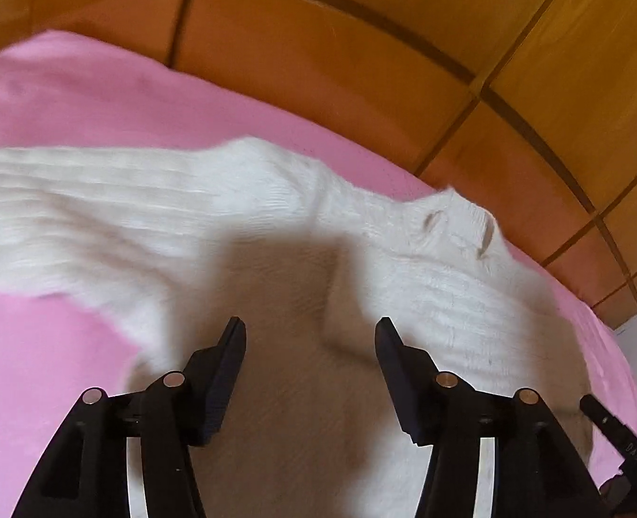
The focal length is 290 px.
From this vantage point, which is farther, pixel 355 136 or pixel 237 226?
pixel 355 136

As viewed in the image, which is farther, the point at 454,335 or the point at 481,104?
the point at 481,104

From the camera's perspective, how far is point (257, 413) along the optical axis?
121 millimetres

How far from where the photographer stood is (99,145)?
0.17 metres

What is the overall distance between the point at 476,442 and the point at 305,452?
92 mm

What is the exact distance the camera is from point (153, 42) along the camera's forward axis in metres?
0.28

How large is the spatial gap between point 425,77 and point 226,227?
0.32m

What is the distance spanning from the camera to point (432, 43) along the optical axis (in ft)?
0.87

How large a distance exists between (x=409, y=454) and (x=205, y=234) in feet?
0.57

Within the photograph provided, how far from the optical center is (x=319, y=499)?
104 mm

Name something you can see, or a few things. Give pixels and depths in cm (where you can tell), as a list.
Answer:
- wooden panelled wardrobe [358, 30]: 27.0 cm
- white ribbed knit sweater [131, 220]: 14.8 cm
- pink bed cover [29, 384]

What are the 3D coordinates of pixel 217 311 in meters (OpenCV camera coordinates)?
(-0.050, 0.026, 0.139)

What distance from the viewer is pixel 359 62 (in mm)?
304

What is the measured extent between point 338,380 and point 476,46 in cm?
38.8

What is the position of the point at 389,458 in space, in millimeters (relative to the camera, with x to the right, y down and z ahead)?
(39, 107, 128)

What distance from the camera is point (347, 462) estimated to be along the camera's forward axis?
12.0 cm

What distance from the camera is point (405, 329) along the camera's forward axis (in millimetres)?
183

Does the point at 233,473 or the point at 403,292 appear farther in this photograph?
the point at 403,292
